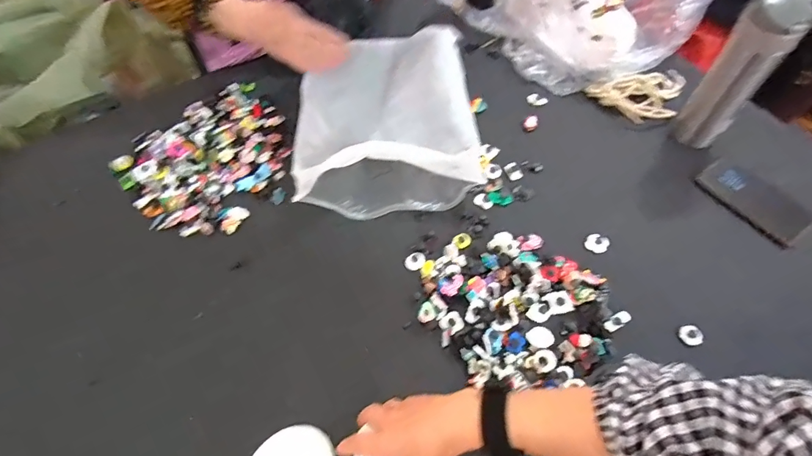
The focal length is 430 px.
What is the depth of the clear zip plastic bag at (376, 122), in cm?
68.9
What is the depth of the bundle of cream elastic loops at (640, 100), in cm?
73.4
